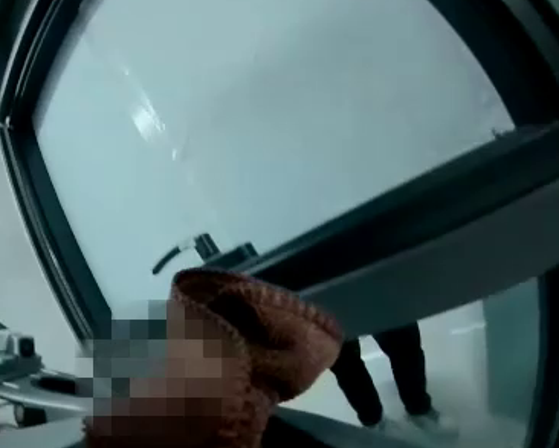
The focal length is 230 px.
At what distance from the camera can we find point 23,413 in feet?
0.179

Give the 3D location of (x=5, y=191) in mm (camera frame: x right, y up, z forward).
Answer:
(-734, 155, 370)

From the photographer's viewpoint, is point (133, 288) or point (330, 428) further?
point (133, 288)

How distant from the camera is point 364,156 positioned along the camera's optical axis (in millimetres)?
278

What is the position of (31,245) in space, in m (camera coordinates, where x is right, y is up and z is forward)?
(-0.637, -0.014, 0.384)

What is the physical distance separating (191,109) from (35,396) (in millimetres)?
386

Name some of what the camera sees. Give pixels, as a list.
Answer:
- cloth [242,352]

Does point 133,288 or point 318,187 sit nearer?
point 318,187

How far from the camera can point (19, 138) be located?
0.415m

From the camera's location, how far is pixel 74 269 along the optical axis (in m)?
0.418

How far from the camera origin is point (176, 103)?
32.7cm

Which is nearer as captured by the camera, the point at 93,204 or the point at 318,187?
the point at 318,187

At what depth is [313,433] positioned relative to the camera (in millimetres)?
62

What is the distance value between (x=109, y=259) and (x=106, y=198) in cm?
13.9

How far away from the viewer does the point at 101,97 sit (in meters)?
0.365

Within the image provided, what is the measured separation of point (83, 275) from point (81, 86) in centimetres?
46.2

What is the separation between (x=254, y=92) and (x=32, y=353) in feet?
1.279

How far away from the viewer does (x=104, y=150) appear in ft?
1.236
